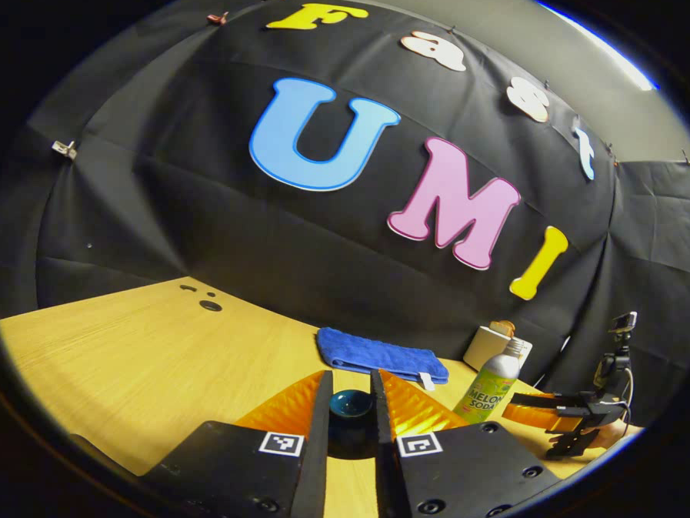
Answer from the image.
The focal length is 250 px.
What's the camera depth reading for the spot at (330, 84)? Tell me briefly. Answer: Somewhere near 52.5 cm.
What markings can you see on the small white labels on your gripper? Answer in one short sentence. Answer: They have black-and-white square marker patterns printed on them.
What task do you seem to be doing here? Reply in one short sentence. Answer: I seem to be picking up or placing a small, dark, round cup-like object on the table.
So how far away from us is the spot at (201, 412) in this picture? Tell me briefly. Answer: About 17.9 cm.
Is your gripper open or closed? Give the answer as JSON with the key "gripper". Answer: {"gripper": "open"}
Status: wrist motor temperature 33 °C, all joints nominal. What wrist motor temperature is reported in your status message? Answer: 33 °C
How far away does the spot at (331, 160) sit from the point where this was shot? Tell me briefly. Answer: Maybe 57.2 cm.
